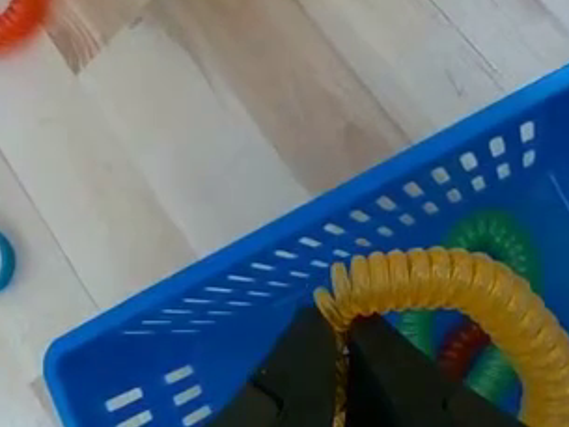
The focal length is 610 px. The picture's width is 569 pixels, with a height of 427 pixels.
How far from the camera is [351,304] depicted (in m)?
0.103

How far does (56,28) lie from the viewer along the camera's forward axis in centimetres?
22.9

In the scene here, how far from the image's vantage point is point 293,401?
0.223 feet

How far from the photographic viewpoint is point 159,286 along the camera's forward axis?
14.6 centimetres

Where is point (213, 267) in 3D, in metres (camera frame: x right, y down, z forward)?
(-0.017, 0.013, 0.141)

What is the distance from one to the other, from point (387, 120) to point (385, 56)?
0.020 m

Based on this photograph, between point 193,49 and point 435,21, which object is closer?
point 435,21

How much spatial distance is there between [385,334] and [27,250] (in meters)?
0.180

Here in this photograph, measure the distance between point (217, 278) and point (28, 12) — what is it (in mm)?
145

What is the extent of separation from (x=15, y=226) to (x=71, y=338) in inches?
3.80

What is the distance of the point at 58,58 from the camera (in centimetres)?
22.8

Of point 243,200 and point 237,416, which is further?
point 243,200

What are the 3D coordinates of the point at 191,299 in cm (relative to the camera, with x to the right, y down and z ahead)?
(-2.4, 2.2, 15.5)

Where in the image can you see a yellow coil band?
(463, 329)

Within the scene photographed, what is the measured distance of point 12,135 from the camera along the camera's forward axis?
234mm

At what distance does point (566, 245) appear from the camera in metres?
0.168

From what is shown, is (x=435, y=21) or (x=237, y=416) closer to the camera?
(x=237, y=416)

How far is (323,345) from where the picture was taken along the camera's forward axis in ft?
0.281
